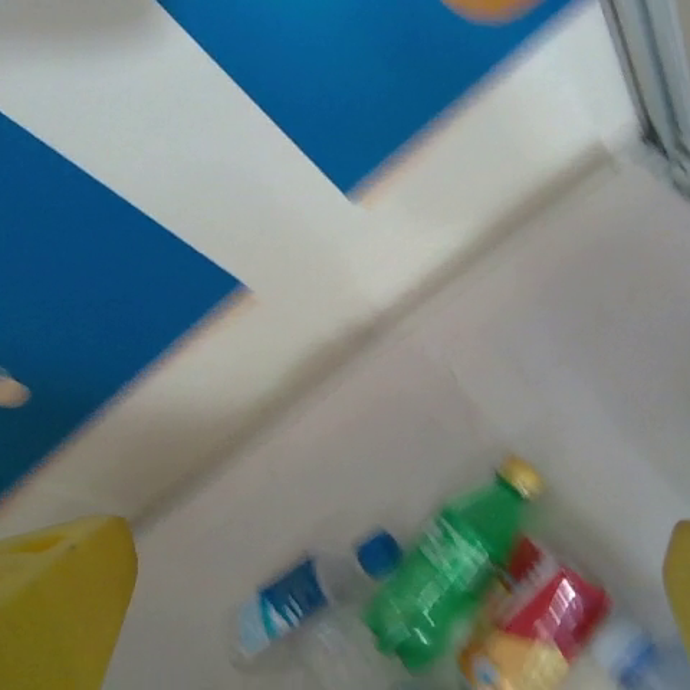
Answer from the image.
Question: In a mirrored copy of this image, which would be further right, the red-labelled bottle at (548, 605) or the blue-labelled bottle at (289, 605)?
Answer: the blue-labelled bottle

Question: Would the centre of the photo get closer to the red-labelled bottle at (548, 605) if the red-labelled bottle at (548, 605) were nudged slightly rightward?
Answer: no

